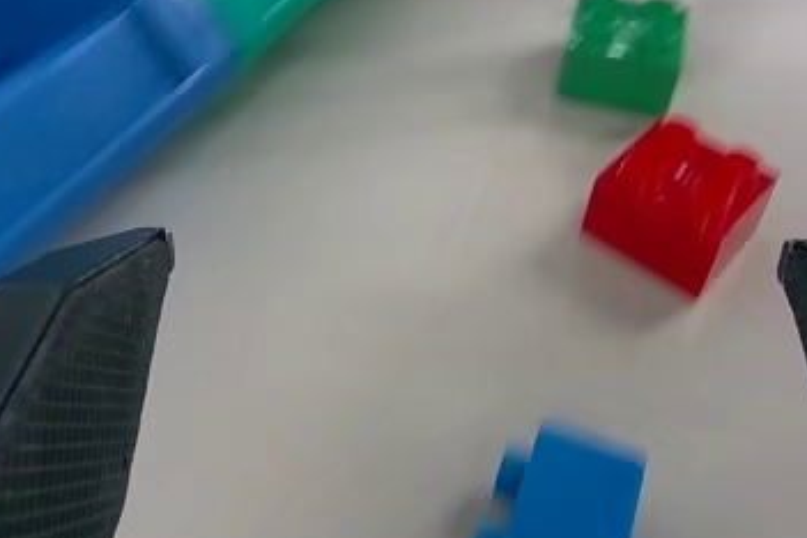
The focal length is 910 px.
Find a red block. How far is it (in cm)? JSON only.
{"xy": [677, 203], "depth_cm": 21.1}
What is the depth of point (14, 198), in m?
0.17
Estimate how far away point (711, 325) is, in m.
0.21
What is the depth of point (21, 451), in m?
0.06
